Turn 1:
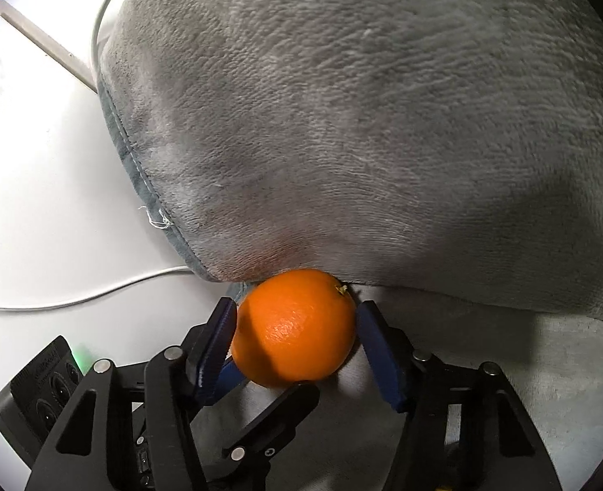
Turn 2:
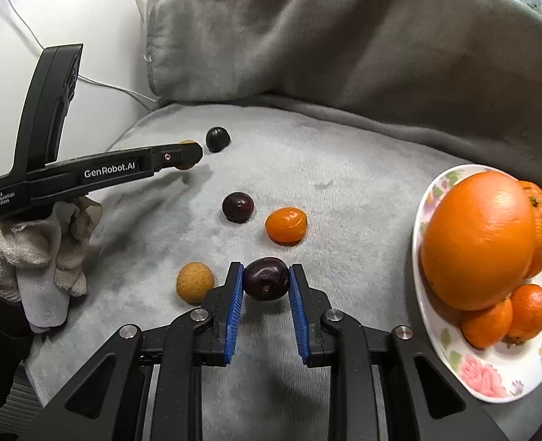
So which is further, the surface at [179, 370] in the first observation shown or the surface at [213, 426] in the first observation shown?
the surface at [213, 426] in the first observation shown

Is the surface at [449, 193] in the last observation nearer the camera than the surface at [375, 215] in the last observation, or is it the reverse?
the surface at [449, 193] in the last observation

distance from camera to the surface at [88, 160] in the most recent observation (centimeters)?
approx. 9.4cm

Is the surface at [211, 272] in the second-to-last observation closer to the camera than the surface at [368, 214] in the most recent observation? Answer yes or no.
yes

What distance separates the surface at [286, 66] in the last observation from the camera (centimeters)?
approx. 21.6cm

